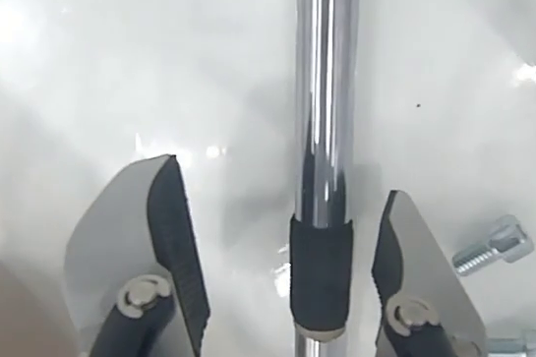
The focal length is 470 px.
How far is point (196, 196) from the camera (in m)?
0.15
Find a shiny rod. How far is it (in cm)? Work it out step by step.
Position in the image: (329, 5)
Endpoints: (295, 142), (352, 143)
Span in pixels = √((352 - 295)² + (143 - 142)²) = 57 px
Actual span ≈ 1.6 cm
Depth = focal length · actual span / span in pixels = 470 · 1.6 / 57 = 13.2 cm
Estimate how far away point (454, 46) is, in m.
0.12
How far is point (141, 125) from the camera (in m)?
0.15
